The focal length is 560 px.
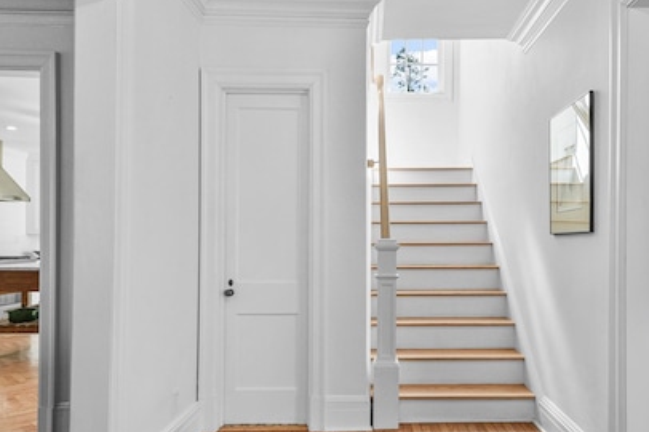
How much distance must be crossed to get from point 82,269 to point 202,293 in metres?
1.11

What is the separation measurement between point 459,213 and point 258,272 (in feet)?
8.19

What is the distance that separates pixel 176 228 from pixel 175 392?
0.88 meters

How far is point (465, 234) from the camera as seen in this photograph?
5034mm

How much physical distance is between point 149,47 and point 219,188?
0.99m

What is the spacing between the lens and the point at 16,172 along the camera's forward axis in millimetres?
8743

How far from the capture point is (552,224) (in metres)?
3.13

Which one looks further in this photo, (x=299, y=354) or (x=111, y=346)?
(x=299, y=354)

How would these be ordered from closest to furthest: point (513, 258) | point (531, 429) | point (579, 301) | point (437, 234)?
point (579, 301) → point (531, 429) → point (513, 258) → point (437, 234)

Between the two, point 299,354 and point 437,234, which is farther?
point 437,234

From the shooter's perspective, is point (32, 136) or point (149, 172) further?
point (32, 136)

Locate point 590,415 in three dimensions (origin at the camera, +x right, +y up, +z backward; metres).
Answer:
(1.29, -0.97, -2.54)

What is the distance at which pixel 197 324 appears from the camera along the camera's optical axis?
3.42m

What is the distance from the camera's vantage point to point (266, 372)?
348cm

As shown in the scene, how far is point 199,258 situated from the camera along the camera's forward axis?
3.46 metres

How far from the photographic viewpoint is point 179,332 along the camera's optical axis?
3.13m

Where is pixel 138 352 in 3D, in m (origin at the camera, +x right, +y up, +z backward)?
(-0.83, -0.62, -2.58)

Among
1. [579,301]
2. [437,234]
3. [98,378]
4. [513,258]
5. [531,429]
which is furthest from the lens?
[437,234]

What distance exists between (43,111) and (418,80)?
453 cm

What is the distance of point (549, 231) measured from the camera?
10.7 ft

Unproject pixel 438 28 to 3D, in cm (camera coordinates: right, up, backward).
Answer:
(80, 130, -387)

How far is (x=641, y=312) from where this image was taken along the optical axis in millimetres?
2158

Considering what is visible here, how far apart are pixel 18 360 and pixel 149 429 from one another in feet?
11.9
